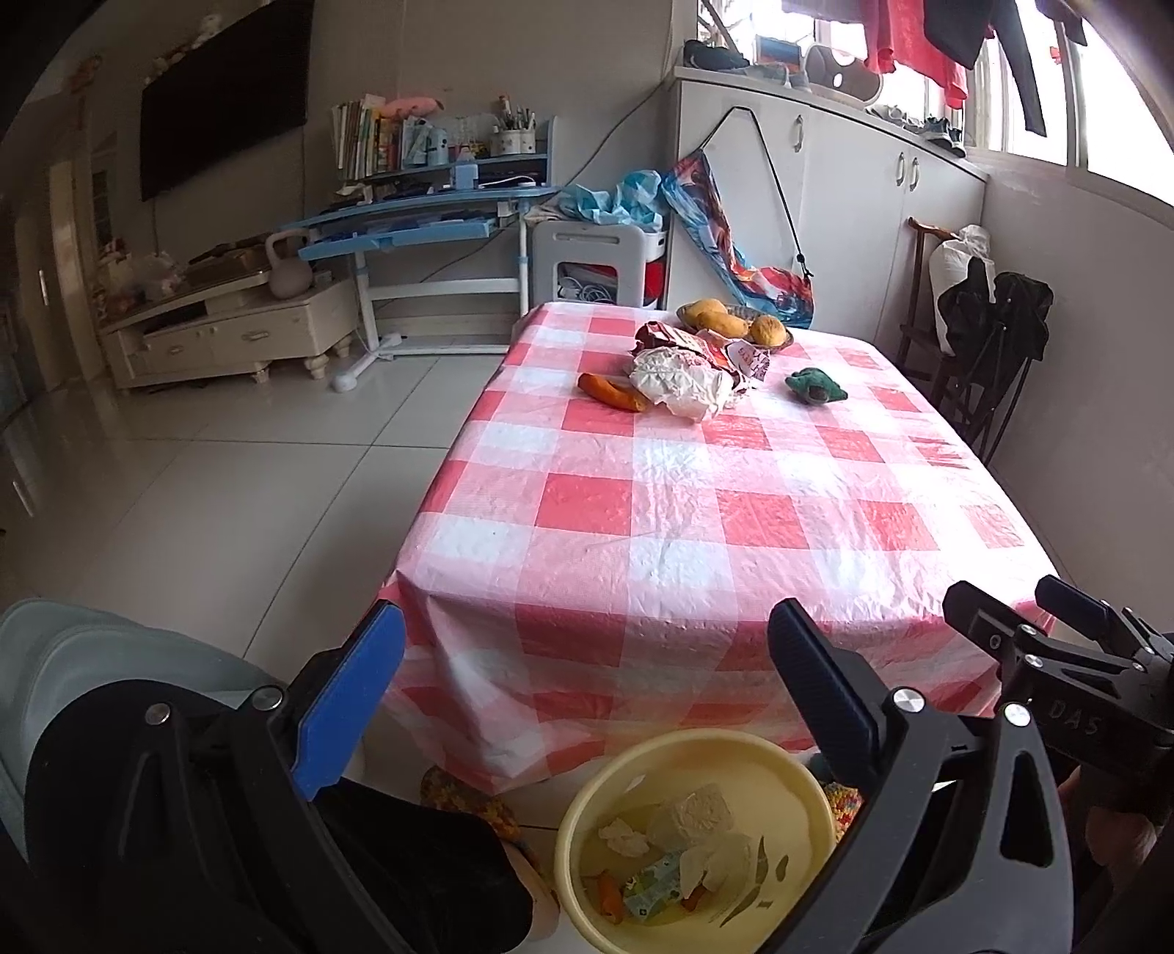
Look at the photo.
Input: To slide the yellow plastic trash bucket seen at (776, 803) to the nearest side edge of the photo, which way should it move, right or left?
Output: Right
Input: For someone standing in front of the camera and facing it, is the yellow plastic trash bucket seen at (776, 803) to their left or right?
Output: Left
